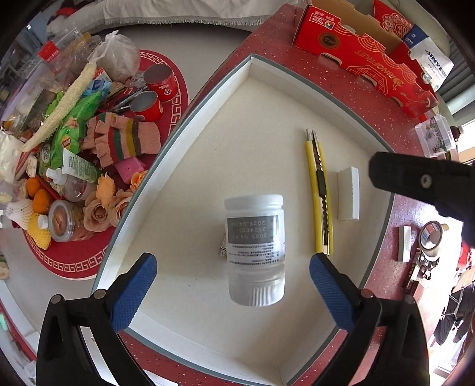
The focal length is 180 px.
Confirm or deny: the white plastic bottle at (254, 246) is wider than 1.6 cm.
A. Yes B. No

A.

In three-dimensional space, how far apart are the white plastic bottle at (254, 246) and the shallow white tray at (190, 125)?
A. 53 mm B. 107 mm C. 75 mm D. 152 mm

B.

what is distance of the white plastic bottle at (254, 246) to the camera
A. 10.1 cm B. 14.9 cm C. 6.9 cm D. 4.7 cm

A.

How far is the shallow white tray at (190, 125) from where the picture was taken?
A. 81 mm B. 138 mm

B.

